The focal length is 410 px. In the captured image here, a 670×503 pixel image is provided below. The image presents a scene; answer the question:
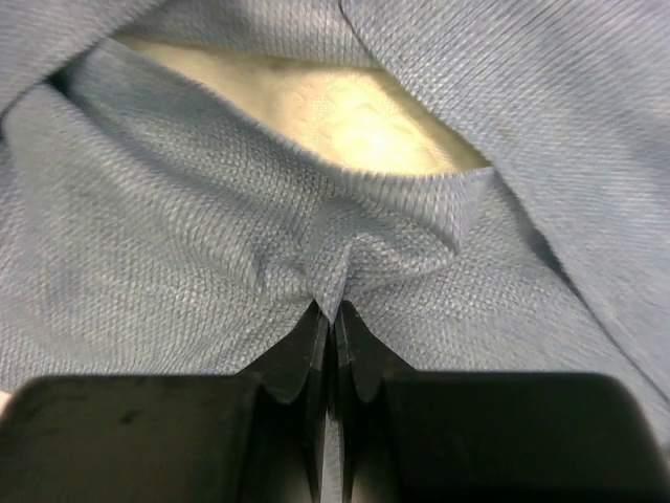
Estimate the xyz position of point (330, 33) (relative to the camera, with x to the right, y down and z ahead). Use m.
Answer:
(-0.002, -0.079, 0.150)

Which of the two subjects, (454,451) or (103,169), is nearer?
(454,451)

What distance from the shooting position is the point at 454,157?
0.168 m

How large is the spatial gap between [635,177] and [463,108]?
2.93 inches

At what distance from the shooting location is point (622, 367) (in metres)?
0.175

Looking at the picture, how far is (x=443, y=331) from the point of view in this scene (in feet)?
0.554

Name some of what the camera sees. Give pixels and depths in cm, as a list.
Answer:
- cream pillow (345,122): 16.4 cm
- pillowcase (208,231): 15.4 cm

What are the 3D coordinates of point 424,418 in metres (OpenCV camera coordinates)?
(0.008, 0.015, 0.037)

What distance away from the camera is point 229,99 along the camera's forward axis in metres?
0.161

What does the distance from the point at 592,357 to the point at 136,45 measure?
225mm

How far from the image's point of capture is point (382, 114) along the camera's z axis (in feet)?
0.540

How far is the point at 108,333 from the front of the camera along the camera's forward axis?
0.562 feet

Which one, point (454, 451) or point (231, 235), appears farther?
point (231, 235)

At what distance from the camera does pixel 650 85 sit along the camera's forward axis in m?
0.151

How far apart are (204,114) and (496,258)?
13.0 centimetres

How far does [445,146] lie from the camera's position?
168 mm
